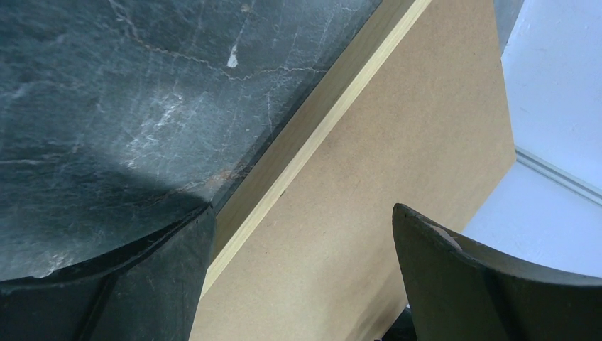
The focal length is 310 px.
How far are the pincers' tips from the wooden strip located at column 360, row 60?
79 mm
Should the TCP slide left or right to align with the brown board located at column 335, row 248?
right
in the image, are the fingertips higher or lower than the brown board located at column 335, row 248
higher
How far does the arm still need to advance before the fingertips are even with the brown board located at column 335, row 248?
24 mm
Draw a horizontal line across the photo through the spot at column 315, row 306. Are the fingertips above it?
yes
